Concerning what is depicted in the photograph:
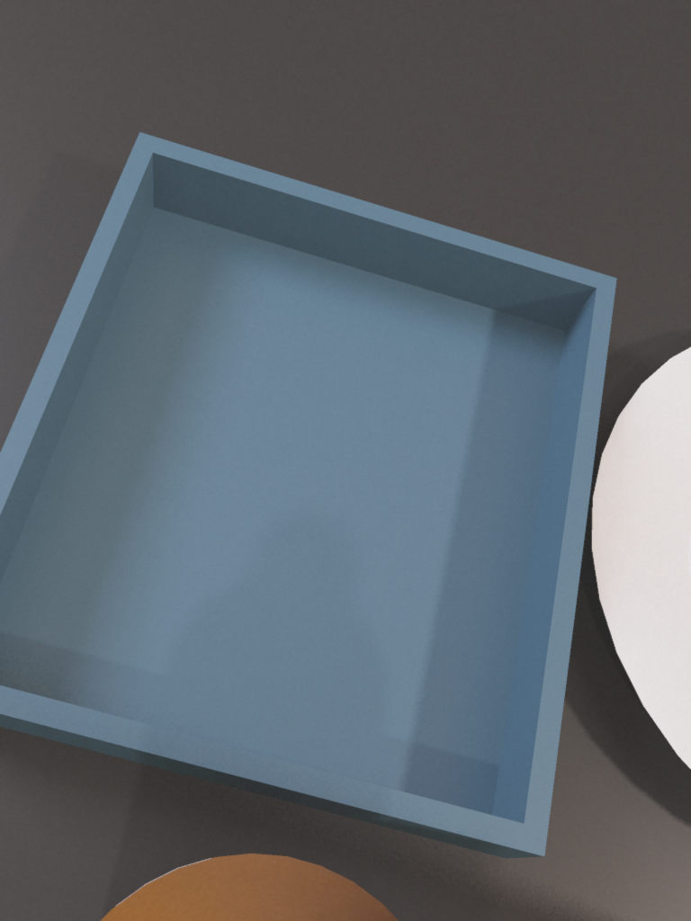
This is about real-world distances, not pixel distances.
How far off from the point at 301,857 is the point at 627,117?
324 millimetres

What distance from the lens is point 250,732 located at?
10.76 inches

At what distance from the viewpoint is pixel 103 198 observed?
34.1 cm

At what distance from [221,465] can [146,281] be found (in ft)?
0.241

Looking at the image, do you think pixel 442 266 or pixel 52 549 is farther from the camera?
pixel 442 266

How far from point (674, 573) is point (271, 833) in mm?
155

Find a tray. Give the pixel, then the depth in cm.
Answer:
(306, 502), 30.5 cm

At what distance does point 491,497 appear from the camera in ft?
1.042

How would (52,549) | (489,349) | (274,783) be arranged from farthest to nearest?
1. (489,349)
2. (52,549)
3. (274,783)

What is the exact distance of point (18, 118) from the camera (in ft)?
1.145

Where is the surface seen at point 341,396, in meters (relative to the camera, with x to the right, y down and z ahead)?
(-0.001, -0.022, 0.323)

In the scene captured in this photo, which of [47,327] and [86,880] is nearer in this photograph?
[86,880]

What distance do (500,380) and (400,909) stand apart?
0.176 metres

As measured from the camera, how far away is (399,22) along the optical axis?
0.404 metres

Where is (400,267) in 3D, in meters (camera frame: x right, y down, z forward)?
(0.020, -0.069, 0.339)

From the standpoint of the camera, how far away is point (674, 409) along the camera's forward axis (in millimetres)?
330

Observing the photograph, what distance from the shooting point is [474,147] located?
0.383 metres

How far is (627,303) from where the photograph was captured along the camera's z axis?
36.5 centimetres
